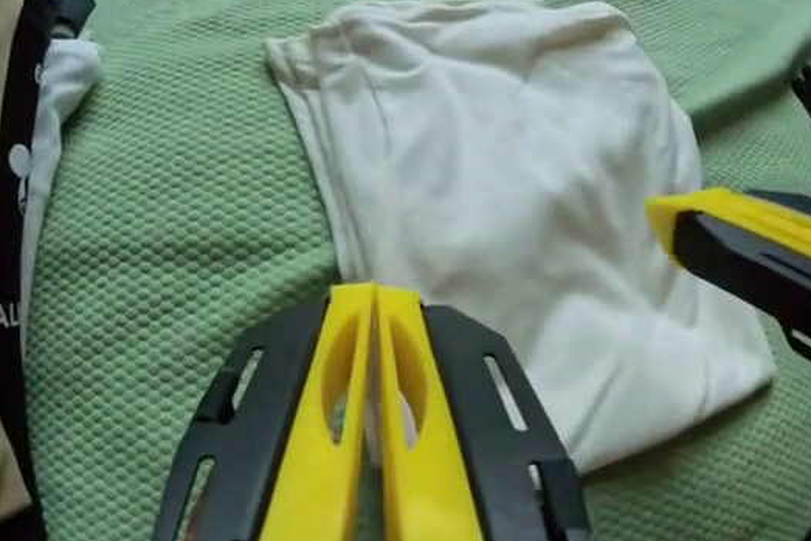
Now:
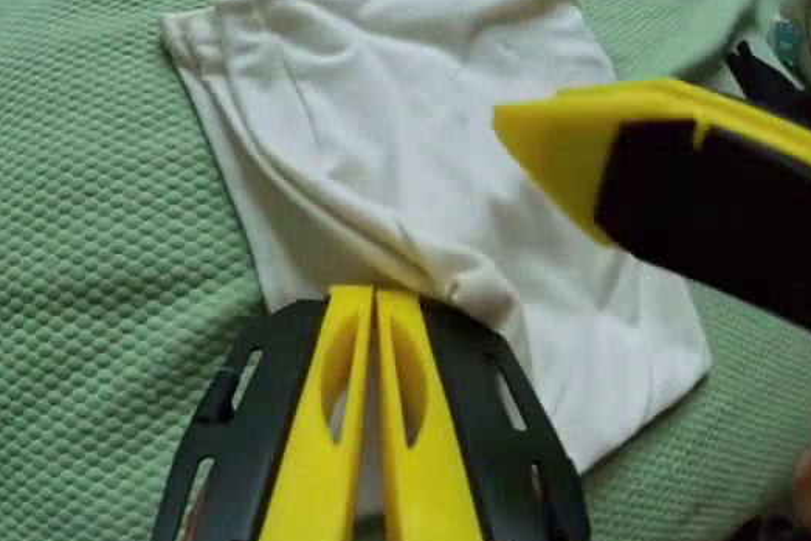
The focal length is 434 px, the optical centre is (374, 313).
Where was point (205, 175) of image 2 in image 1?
[296, 165]
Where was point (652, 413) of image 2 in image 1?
[706, 413]
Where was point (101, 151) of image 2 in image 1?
[210, 141]
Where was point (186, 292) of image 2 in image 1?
[271, 256]
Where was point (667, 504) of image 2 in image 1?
[725, 515]
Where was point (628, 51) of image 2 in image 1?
[690, 76]
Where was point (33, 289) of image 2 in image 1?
[141, 243]
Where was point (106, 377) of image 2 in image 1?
[191, 321]
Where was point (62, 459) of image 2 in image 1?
[139, 388]
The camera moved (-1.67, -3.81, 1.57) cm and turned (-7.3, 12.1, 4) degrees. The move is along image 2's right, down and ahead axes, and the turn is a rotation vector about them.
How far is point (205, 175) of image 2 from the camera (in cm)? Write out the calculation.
Match in image 1: (296, 165)
Lens distortion: too large to triangulate
Depth by eye ≈ 17.4 cm
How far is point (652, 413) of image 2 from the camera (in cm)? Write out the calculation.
Match in image 1: (706, 413)
Lens distortion: too large to triangulate
Depth by eye ≈ 20.2 cm
